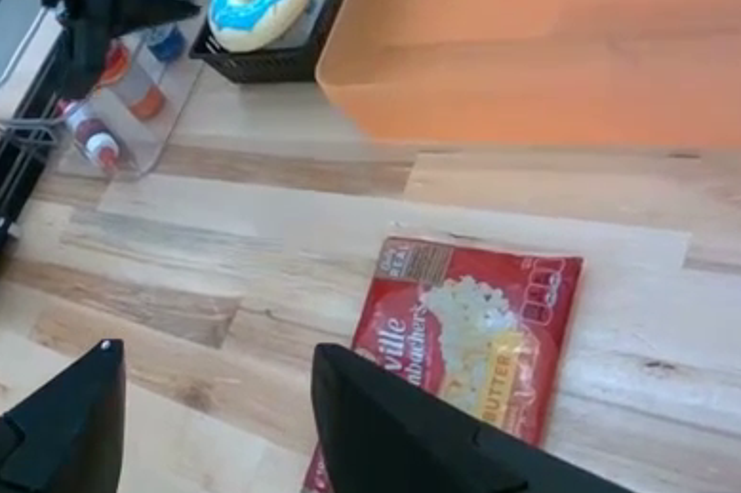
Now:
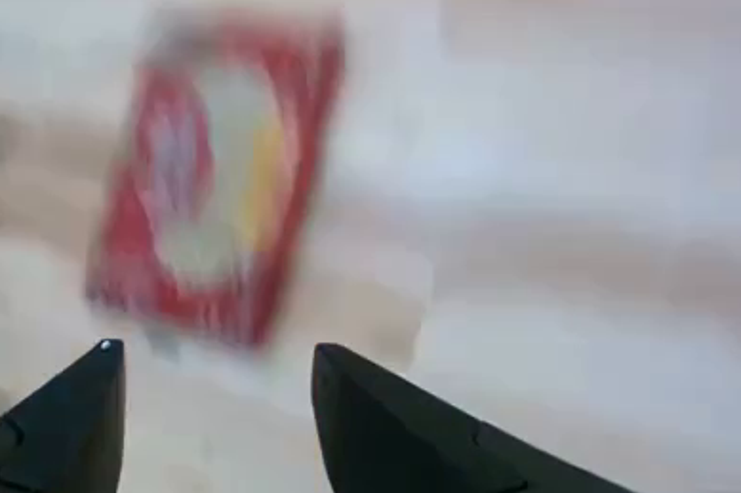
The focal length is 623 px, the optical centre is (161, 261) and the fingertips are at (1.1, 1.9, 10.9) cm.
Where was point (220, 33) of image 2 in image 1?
[453, 250]
